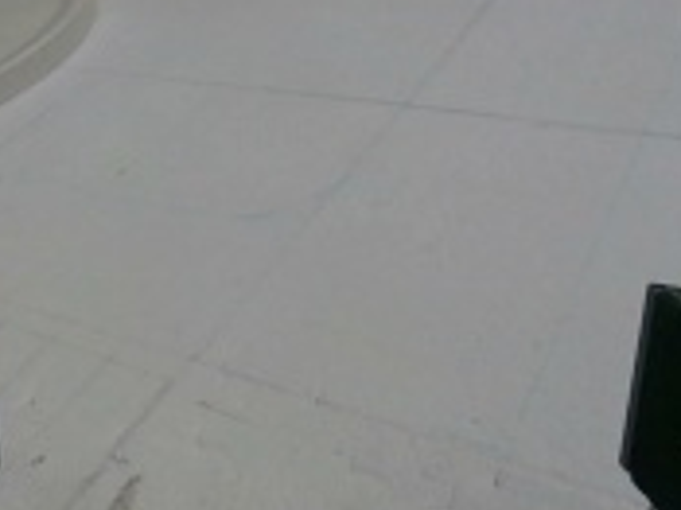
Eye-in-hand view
Point x=394, y=352 appears at a camera distance of 0.196 m.
Point x=235, y=216 and point x=394, y=352 are 0.074 m apart.
Measured from the camera, the farther of point x=79, y=33 and point x=204, y=290 is point x=79, y=33.
Point x=235, y=216 is at a depth of 0.246 m.
In camera coordinates, point x=503, y=395 has a depth of 0.182 m.
In camera coordinates, point x=550, y=231 has a depth of 0.224 m.
The scene depth at point x=254, y=492 is 0.168 m.
Straight-line distance, point x=254, y=492 to point x=204, y=290: 0.068 m.
